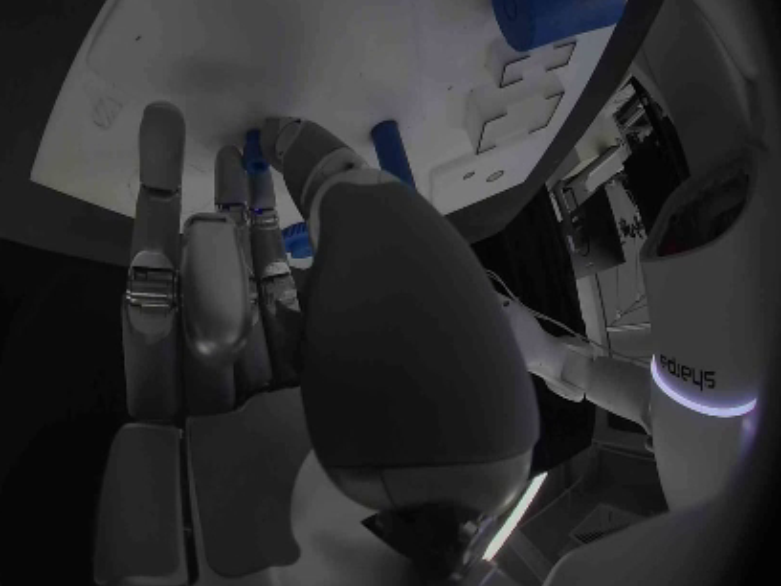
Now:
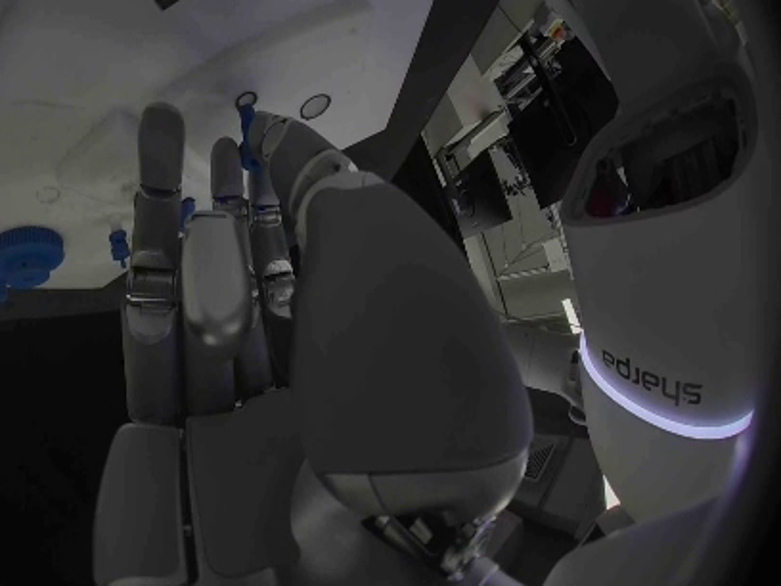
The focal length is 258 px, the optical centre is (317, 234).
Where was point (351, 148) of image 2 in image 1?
[500, 194]
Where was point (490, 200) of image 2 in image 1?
[605, 239]
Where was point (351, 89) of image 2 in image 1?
[514, 167]
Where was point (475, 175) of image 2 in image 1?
[591, 211]
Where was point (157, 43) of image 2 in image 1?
[450, 151]
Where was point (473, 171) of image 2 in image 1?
[590, 207]
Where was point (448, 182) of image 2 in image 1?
[565, 218]
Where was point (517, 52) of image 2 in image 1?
[630, 90]
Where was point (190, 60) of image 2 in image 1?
[457, 158]
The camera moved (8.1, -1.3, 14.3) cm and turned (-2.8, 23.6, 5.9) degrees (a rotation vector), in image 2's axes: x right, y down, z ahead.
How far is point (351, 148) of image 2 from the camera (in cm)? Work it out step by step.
Match in image 1: (500, 194)
Lens distortion: too large to triangulate
Depth ≈ 28.2 cm
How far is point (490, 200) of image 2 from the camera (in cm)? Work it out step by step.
Match in image 1: (605, 239)
Lens distortion: too large to triangulate
Depth ≈ 135.4 cm
